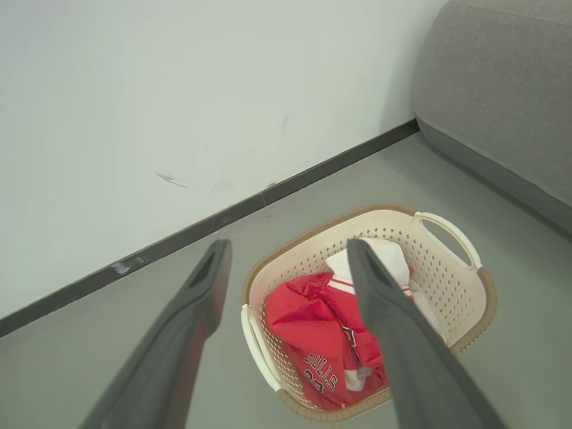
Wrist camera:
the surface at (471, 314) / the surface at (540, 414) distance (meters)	0.17
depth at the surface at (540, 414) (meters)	0.36
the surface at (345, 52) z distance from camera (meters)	0.54
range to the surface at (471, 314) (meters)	0.36
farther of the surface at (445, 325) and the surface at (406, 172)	surface at (406, 172)
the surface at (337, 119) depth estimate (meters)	0.64
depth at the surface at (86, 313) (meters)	0.63
